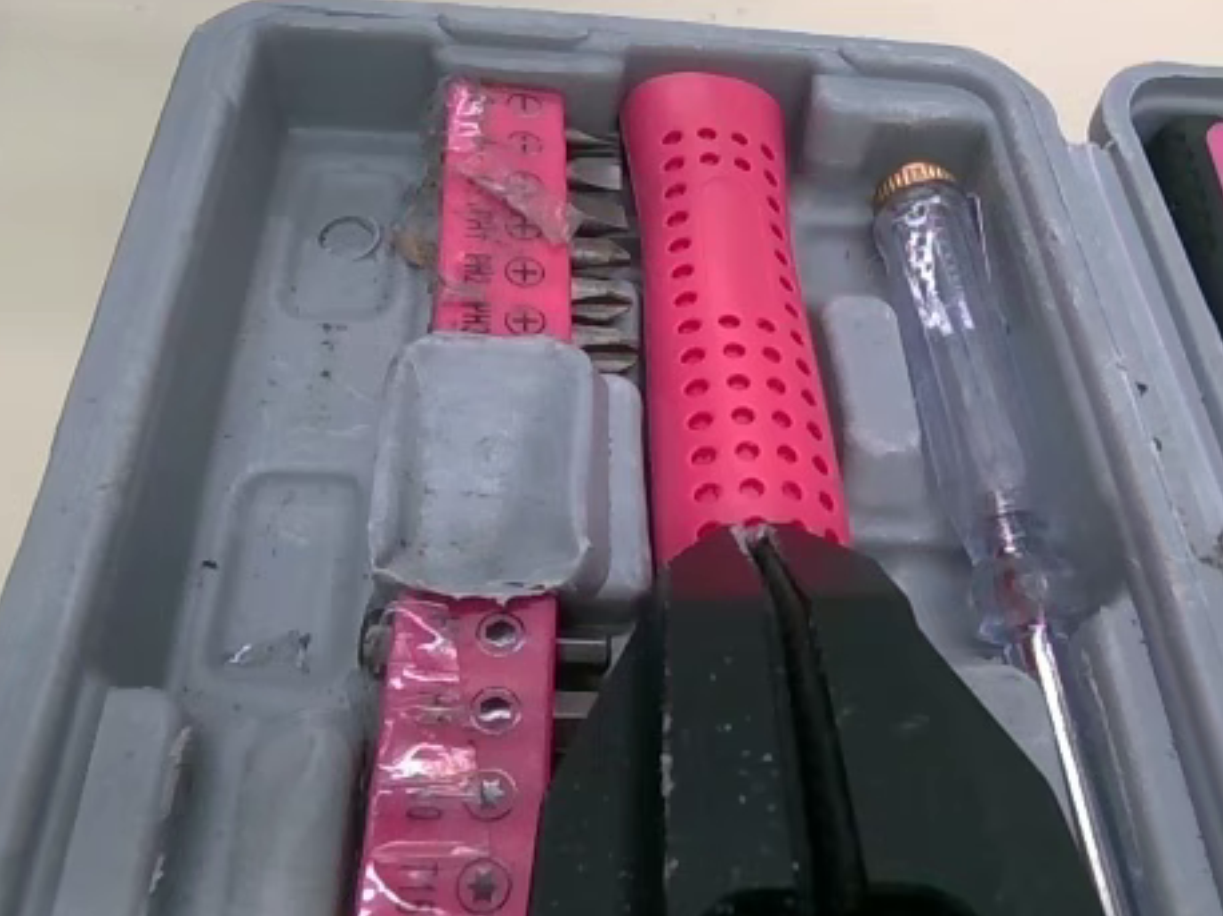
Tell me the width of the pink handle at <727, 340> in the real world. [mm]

Approx. 19 mm.

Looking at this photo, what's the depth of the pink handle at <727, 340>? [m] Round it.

Approx. 0.12 m.

